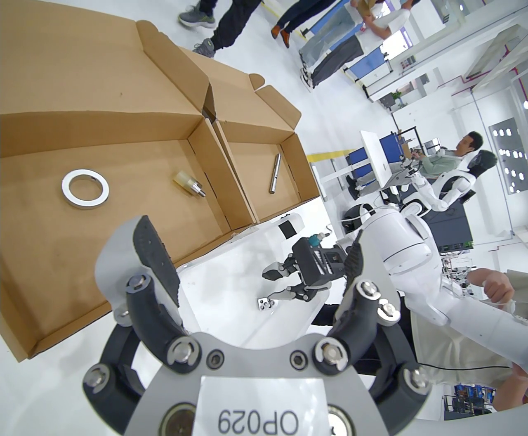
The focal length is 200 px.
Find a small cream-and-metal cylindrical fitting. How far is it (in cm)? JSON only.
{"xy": [189, 183], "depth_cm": 34.4}
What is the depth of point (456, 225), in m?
3.198
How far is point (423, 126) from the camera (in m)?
4.505
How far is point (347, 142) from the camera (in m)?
3.150
